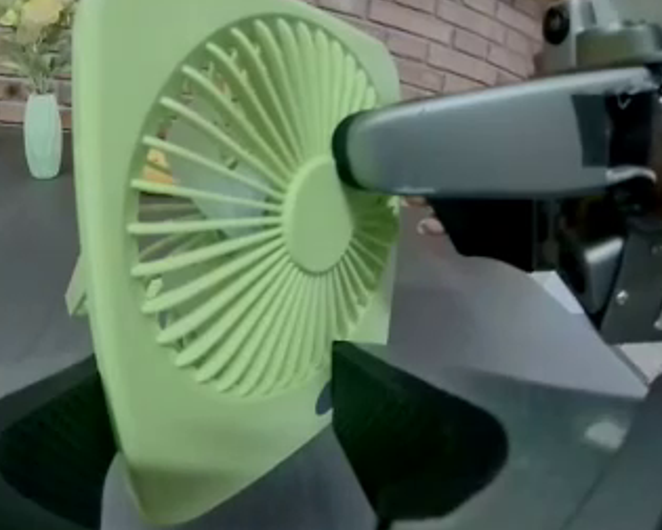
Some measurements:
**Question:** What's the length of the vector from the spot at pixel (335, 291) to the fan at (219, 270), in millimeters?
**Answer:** 48

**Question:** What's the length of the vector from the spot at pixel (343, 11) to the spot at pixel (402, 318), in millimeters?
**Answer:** 644

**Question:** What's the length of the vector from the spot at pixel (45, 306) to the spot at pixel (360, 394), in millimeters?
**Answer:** 248

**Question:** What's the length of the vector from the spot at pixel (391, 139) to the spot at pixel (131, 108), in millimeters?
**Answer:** 78

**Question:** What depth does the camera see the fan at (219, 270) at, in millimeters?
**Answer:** 77

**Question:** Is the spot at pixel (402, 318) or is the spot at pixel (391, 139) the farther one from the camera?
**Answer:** spot at pixel (402, 318)

